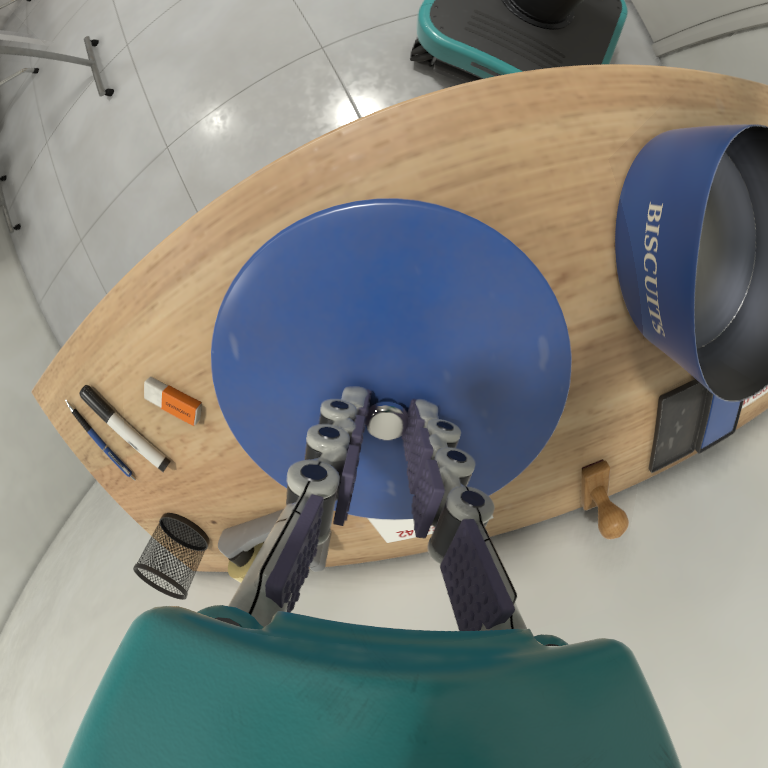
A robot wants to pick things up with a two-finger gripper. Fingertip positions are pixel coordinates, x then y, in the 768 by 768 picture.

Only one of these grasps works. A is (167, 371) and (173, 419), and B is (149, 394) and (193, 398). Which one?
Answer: A

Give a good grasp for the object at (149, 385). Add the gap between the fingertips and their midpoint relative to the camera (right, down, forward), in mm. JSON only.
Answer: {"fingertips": [[163, 414], [191, 381]], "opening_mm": 64, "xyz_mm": [-193, 14, 267]}

